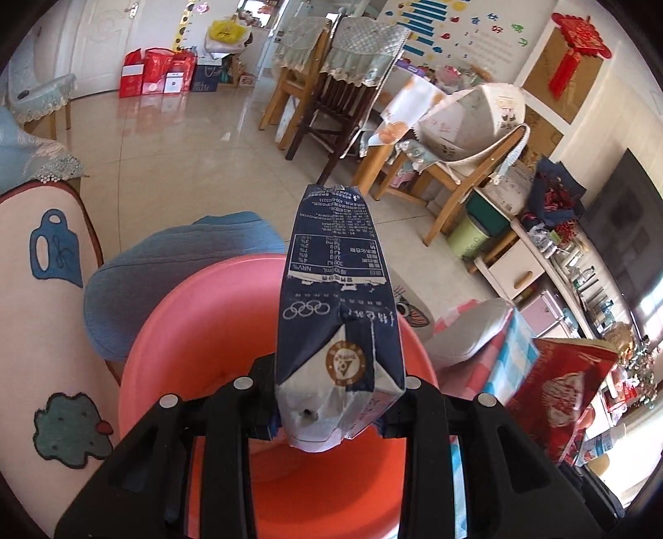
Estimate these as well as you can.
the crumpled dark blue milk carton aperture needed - 38 mm.
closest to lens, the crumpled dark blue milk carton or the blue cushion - The crumpled dark blue milk carton.
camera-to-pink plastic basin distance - 157 mm.
